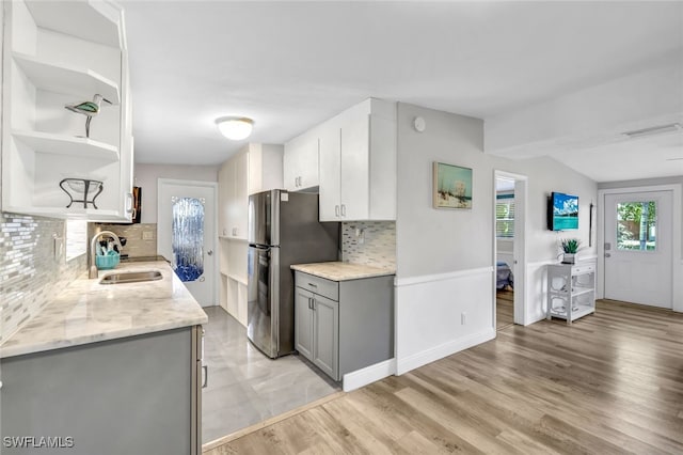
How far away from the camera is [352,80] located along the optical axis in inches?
88.0

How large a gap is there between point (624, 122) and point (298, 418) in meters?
3.04

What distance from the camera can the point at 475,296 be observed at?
331 centimetres

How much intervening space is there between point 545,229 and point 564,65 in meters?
2.81

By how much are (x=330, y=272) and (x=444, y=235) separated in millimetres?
1154

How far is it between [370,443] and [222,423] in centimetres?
95

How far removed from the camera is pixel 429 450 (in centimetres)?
181

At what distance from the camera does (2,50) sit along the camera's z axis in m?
1.04

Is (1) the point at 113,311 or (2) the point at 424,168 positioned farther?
(2) the point at 424,168

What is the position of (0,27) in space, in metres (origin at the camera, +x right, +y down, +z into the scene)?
(-1.09, -0.64, 1.03)

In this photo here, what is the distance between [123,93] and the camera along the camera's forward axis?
1436mm

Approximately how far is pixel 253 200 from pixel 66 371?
8.04 feet

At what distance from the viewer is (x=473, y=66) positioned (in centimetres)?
206

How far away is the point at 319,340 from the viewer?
2715 mm

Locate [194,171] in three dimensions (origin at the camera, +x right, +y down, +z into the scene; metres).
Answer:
(-2.29, -0.87, 5.04)

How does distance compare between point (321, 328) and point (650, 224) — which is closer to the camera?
point (321, 328)

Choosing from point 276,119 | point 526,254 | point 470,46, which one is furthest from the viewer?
point 526,254

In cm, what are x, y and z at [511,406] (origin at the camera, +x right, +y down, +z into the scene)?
(118, 124, 224)

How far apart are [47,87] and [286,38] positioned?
3.52 feet

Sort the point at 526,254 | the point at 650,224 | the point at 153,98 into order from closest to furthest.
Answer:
1. the point at 153,98
2. the point at 526,254
3. the point at 650,224

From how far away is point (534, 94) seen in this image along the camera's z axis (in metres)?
2.54

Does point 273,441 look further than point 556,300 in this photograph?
No

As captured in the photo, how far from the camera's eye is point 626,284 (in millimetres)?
5340
